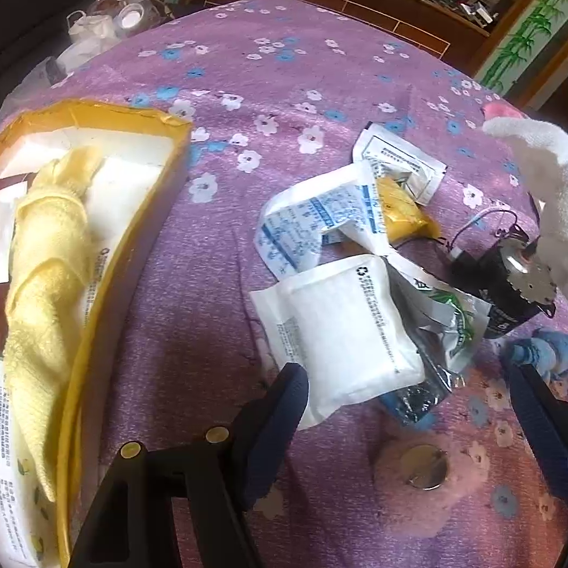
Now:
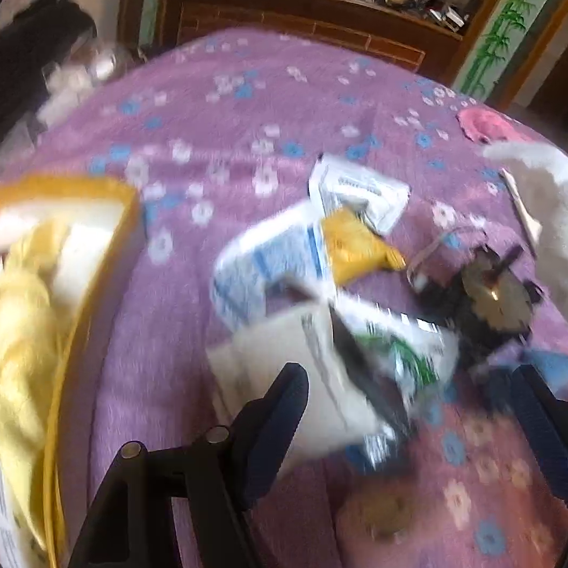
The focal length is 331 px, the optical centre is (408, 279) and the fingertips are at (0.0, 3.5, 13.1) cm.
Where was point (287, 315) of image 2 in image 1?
[342, 265]
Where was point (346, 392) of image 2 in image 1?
[398, 340]
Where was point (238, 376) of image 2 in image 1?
[285, 320]
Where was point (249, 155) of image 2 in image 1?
[296, 114]
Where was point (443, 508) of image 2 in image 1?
[466, 466]
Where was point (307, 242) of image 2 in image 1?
[363, 199]
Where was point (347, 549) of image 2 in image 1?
[382, 499]
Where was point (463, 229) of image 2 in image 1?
[492, 212]
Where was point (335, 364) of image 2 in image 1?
[389, 313]
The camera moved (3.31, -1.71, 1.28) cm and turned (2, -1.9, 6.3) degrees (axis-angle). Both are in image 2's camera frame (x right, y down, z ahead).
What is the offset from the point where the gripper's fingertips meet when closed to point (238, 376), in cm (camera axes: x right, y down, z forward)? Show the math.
Same point in image 1: (285, 320)
Lens distortion: too large to triangulate
Estimated depth ≈ 15.1 cm
Right of the camera ≈ -8.8 cm
Down from the camera ≈ 5.1 cm
From the fingertips = (right, down, depth) - fingertips = (-8.8, 5.1, 15.1) - (0.0, 3.5, 13.1) = (-8.8, 1.6, 2.0) cm
Between the fingers? no
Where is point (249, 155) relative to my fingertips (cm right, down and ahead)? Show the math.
Same point in image 1: (296, 114)
Lens distortion: too large to triangulate
Estimated depth ≈ 23.5 cm
Right of the camera ≈ -13.1 cm
Down from the camera ≈ -10.2 cm
From the fingertips = (right, down, depth) - fingertips = (-13.1, -10.2, 23.5) - (0.0, 3.5, 13.1) = (-13.1, -13.7, 10.4) cm
Between the fingers? no
